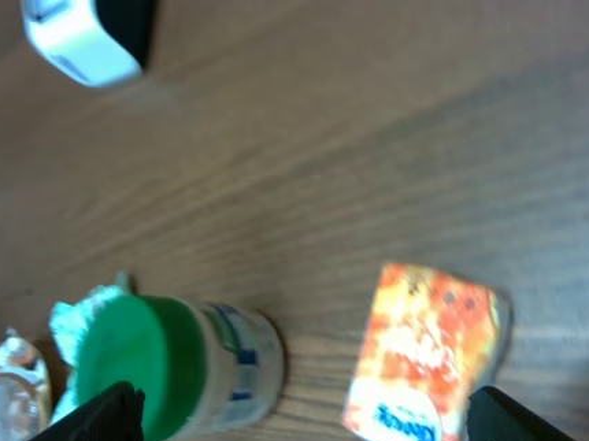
Operator: Scanning the camera image from right to left, does the jar @ (x=178, y=370) show up later than the gripper?
Robot: Yes.
Operator: With only leftward moves allowed in the camera's view, which of the jar @ (x=178, y=370) or the orange packet @ (x=422, y=363) should be moved to close the gap between them?
Robot: The orange packet.
Operator: Does the right half of the photo contain more or less of the orange packet @ (x=422, y=363) than the left half?
Robot: More.
